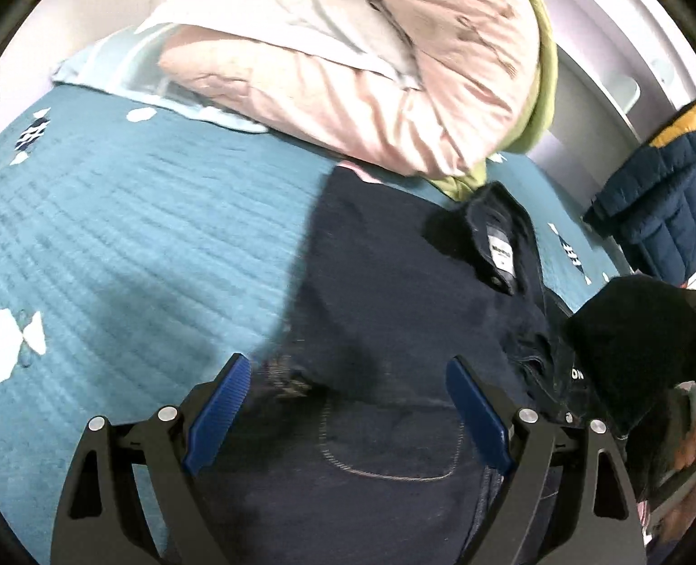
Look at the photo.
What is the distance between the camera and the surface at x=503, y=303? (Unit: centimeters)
It's about 27.4 cm away.
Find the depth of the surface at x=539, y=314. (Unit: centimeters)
27.9 cm from the camera.
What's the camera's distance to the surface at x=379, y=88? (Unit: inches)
Looks like 9.3 in.
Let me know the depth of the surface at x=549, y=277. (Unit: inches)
Estimated at 14.4 in.
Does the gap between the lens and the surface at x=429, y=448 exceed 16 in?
No
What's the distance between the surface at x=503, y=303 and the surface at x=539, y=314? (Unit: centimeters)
Around 6.4 cm, point to point.
